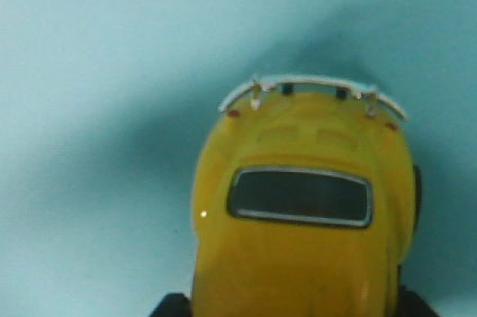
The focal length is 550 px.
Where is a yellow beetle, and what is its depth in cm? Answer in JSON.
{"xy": [306, 189], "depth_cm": 9.7}
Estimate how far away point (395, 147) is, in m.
0.111
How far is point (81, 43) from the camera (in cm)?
13.4
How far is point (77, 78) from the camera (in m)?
0.136
